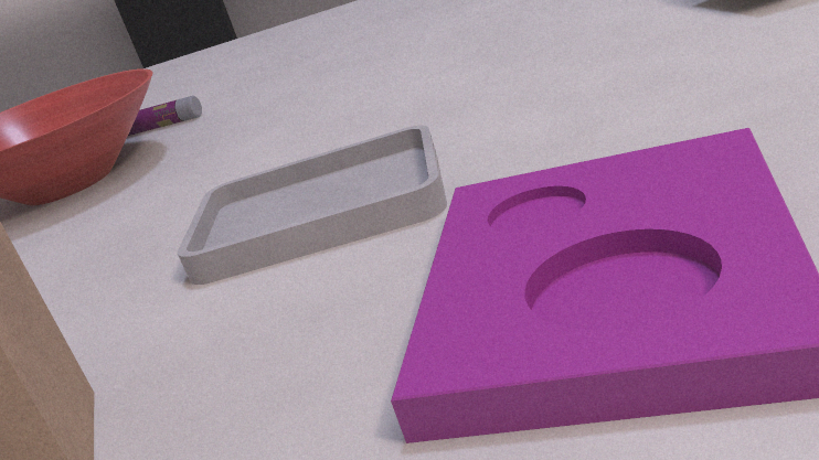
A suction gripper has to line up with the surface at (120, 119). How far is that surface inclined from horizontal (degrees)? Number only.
45
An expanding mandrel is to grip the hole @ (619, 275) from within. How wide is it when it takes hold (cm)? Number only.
4.9
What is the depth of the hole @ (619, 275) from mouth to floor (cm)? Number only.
0.7
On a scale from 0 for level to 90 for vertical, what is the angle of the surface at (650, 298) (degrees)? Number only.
0
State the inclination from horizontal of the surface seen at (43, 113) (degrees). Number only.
46
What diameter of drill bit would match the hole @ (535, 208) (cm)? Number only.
3.1
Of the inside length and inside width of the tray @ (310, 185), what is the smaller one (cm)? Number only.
7.2
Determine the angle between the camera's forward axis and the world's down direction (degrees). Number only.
67
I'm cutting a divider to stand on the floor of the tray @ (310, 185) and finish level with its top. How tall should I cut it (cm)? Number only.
0.9
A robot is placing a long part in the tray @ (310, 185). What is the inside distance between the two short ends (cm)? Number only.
10.0
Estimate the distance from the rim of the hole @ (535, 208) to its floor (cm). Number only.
0.4
